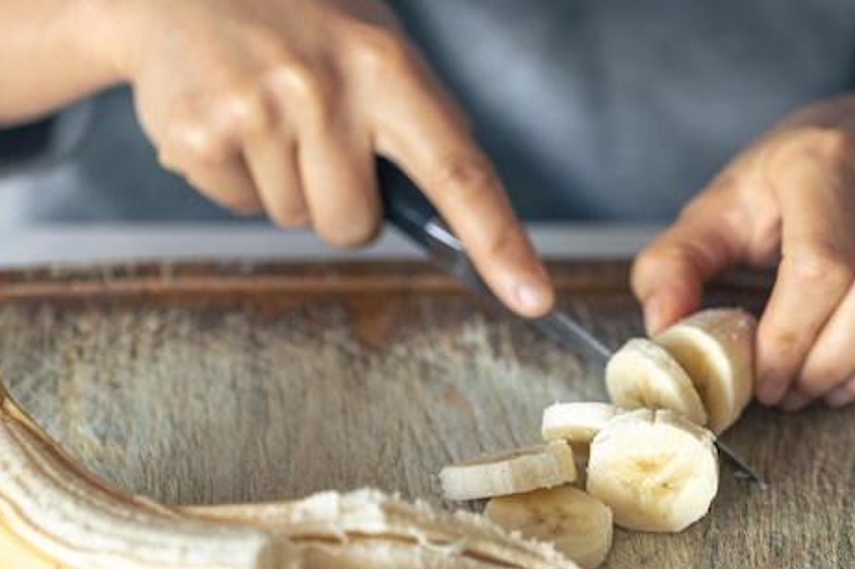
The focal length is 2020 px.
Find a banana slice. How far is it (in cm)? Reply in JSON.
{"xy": [653, 469], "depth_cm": 48.0}
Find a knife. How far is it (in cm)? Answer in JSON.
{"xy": [468, 277], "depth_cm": 55.7}
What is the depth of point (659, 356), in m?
0.506
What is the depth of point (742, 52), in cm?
67.0
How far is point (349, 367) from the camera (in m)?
0.547
